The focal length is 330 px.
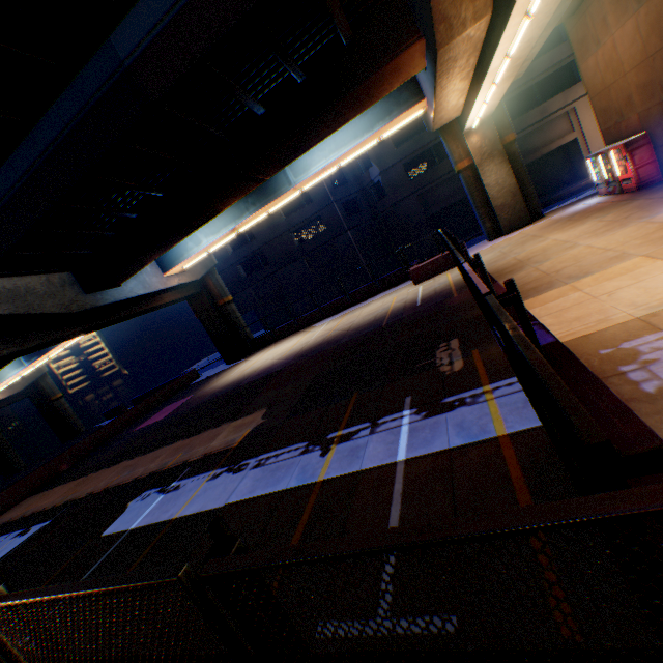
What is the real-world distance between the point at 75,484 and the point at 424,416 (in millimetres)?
16520

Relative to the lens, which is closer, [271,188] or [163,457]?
[163,457]

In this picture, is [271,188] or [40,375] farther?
[40,375]

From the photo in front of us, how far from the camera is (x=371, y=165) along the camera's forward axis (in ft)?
104

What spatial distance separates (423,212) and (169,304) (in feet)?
75.2

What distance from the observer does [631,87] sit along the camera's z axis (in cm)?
1265

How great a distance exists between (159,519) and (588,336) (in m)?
9.35

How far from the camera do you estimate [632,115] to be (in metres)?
13.2

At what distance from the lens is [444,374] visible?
7027 millimetres

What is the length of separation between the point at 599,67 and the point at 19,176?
2252cm

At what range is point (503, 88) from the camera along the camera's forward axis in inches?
532

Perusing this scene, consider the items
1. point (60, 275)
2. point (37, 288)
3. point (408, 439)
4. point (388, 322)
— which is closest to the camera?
point (408, 439)

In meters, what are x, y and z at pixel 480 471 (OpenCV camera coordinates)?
(1.86, 1.75, 4.14)

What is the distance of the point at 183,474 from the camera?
9125mm

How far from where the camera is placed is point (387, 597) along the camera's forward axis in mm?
3260

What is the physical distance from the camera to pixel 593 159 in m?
15.9

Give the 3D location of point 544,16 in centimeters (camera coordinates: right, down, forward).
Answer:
(549, -813, 855)

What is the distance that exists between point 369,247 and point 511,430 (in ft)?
101

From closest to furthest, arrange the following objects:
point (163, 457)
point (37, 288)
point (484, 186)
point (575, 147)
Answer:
point (163, 457) → point (37, 288) → point (484, 186) → point (575, 147)

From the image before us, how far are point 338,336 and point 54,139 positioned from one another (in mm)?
12390

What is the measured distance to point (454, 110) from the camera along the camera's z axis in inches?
606

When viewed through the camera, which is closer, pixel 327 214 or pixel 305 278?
pixel 327 214

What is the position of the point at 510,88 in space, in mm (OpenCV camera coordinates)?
(14007, -19042, 25984)
